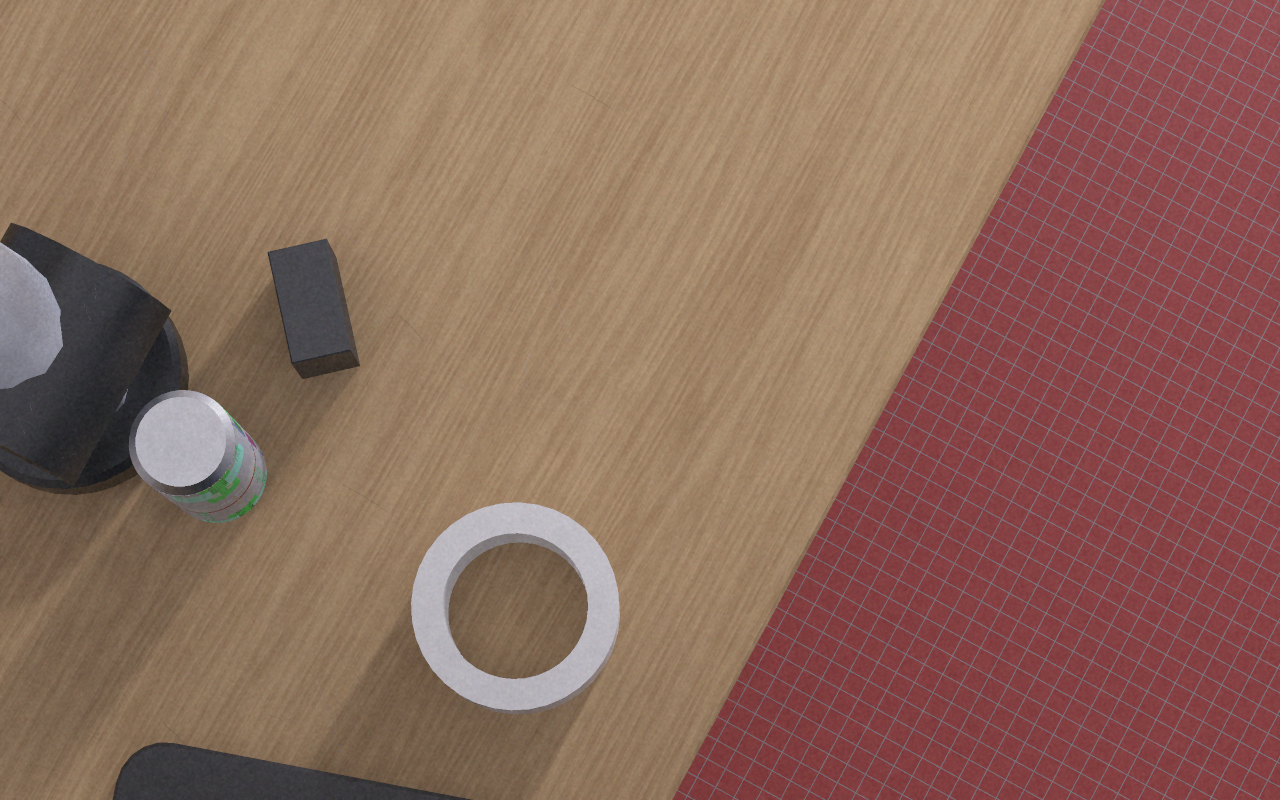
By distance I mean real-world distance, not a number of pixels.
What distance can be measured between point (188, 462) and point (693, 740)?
12.38 inches

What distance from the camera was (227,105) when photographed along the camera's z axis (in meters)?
1.65

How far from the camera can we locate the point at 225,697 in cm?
160.0

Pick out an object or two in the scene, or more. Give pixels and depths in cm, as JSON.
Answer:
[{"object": "box", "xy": [313, 309], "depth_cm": 157.8}]

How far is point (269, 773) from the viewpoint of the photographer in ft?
5.20

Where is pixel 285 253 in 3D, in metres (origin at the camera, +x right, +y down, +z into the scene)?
(-0.187, -0.077, 1.583)

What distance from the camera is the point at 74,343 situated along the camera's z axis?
149.5cm

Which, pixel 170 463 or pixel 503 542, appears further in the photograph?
pixel 503 542

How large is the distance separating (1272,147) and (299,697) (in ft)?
3.45

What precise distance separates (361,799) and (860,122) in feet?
1.50

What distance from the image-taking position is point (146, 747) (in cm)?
158.8

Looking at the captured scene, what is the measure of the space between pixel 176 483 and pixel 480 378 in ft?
0.69

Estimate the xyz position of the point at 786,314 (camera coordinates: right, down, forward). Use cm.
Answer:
(8.0, -4.7, 163.0)

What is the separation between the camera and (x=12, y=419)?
1.49 meters

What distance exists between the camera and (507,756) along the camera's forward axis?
1.59 meters

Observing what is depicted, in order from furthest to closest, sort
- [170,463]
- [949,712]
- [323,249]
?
[949,712], [323,249], [170,463]

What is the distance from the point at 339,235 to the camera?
1638 mm

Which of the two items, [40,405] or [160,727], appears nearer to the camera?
[40,405]
